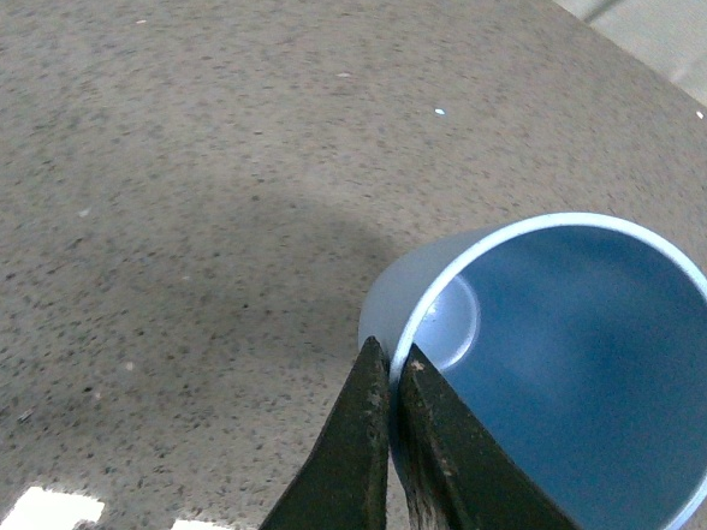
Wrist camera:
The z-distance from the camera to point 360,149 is 0.263 m.
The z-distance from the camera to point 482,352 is 0.183 m.
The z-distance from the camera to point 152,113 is 0.220 m.
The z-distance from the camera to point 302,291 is 0.229 m.
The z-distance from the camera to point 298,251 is 0.233 m.
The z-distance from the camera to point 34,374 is 0.178 m.
